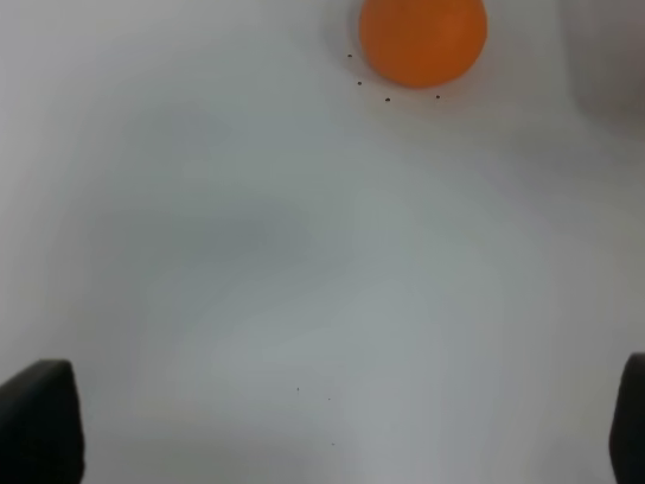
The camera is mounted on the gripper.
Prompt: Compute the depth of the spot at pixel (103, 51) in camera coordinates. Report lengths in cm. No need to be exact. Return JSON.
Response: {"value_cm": 48}

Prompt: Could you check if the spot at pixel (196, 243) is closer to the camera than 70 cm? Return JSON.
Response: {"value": true}

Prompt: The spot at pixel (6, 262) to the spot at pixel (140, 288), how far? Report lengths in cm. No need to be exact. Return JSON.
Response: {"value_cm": 7}

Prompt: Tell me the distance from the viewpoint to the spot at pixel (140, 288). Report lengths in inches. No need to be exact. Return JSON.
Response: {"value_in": 15}

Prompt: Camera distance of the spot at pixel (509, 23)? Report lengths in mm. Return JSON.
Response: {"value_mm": 504}

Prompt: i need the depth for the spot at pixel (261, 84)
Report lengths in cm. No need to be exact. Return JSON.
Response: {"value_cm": 46}

